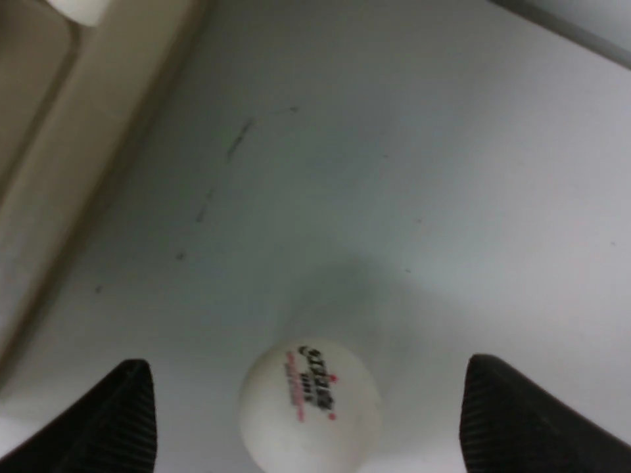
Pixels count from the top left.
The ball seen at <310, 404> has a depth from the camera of 14.8 centimetres.
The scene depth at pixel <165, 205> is 19.1 centimetres.
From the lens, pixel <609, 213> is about 18.6 centimetres away.
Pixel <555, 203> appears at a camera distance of 18.6 centimetres.
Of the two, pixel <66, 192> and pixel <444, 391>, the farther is pixel <444, 391>.
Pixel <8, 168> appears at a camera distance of 19.2 centimetres.
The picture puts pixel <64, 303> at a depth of 19.1 centimetres.
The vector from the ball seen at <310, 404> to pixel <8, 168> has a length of 12.6 centimetres.
